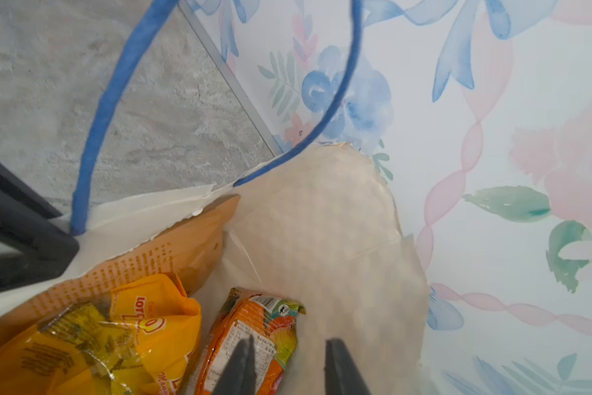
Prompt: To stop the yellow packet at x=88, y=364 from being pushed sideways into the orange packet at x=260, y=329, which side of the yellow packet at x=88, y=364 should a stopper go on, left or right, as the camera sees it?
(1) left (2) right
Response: 2

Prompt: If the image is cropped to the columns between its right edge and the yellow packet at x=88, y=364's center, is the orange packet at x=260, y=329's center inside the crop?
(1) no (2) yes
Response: 2

